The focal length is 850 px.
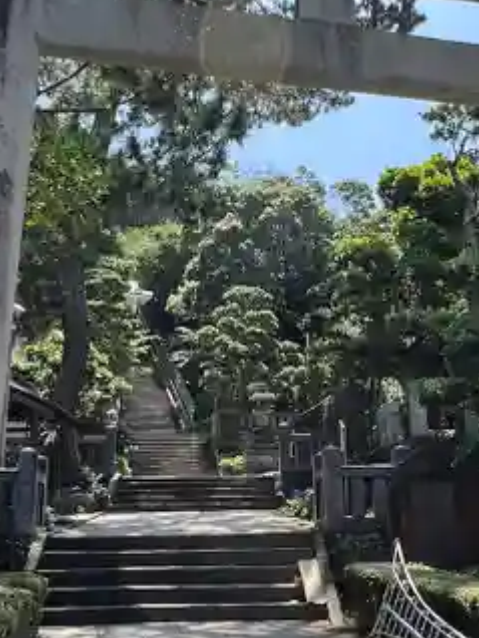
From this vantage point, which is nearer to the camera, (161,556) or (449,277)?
(161,556)

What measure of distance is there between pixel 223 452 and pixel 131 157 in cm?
1620

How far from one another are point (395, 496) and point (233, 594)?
2695 millimetres

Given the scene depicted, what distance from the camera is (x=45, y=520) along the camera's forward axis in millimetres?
13926

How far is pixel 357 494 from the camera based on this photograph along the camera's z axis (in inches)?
496

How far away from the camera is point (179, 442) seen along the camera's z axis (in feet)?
94.2

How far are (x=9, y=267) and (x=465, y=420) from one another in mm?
9995

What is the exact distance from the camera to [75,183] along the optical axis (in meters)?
7.06

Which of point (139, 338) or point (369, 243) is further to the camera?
point (139, 338)

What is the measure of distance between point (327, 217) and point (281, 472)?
22.9 m

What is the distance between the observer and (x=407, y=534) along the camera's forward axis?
39.0 feet

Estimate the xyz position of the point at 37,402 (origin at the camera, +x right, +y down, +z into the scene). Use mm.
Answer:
(-3887, 1584, 16526)

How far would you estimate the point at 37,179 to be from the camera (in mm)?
6941

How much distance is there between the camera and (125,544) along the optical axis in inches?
487

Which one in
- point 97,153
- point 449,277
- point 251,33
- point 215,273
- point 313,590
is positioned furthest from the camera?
point 215,273

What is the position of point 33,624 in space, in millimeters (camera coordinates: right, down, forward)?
(-2260, 3346, 9504)

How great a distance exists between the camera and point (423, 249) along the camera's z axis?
1528cm

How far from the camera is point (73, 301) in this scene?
21855mm

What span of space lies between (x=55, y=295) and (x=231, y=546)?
11845 mm

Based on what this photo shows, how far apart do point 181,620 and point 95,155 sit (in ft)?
20.0

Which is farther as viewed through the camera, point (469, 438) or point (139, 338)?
point (139, 338)

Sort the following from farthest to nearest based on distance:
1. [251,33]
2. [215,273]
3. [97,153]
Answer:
[215,273] → [97,153] → [251,33]

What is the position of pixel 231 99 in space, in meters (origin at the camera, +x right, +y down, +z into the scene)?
(-0.09, -2.70, 10.33)
